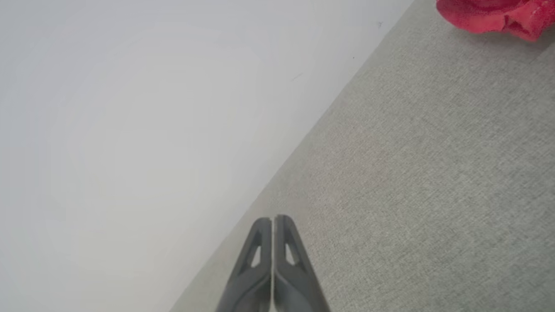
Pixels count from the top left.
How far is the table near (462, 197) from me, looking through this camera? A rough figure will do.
~18 centimeters.
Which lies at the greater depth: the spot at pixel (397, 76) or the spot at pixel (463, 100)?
The spot at pixel (397, 76).
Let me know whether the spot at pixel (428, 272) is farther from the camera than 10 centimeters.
Yep.
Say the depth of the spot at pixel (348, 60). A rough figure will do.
~58 centimeters.
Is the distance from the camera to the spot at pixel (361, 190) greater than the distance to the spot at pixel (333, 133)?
Nope.
